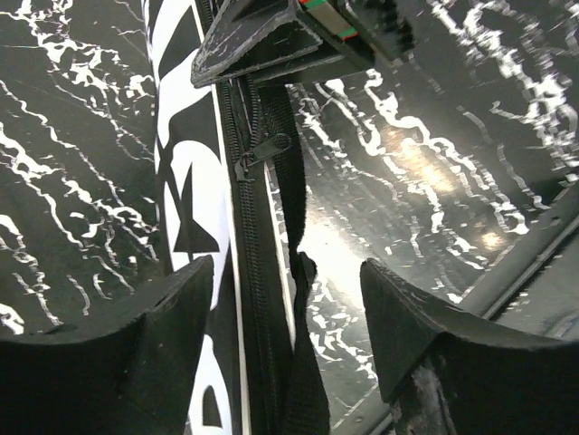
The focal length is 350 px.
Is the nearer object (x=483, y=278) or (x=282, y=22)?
(x=282, y=22)

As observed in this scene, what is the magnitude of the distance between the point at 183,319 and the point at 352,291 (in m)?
0.270

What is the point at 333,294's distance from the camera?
1.167ft

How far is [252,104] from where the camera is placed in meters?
0.171

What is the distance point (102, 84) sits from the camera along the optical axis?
1.133ft

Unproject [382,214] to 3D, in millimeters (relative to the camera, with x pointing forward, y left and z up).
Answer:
(364, -94, 7)

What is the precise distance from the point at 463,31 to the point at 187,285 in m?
0.417

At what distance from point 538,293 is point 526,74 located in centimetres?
23.9

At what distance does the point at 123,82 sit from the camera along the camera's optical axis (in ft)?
1.139

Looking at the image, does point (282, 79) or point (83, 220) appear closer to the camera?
point (282, 79)

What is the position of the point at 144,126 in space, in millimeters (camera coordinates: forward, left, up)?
(347, 145, 93)

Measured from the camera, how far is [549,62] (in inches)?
15.31

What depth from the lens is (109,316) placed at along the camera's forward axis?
0.272 feet

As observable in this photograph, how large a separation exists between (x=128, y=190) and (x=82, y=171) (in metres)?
0.047

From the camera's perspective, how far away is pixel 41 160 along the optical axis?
1.106 ft

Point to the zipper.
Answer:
(242,300)

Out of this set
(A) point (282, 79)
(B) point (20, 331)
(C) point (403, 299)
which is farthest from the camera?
(B) point (20, 331)

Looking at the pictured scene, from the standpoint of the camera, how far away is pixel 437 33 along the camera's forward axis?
37.9 centimetres

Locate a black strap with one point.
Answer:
(303, 363)
